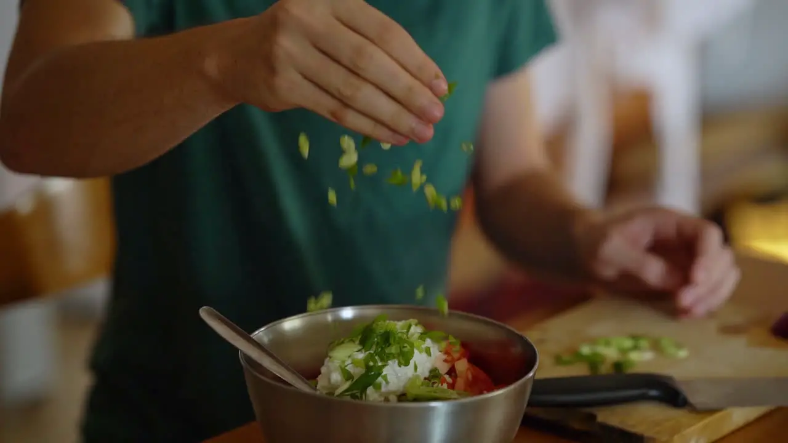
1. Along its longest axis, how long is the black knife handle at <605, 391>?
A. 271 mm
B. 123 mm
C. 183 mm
B.
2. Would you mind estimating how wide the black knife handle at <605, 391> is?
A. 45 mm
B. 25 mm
B.
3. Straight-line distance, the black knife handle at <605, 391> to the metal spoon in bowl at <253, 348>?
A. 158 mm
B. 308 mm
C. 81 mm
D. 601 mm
B.
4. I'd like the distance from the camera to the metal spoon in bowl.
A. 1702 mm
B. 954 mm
B.
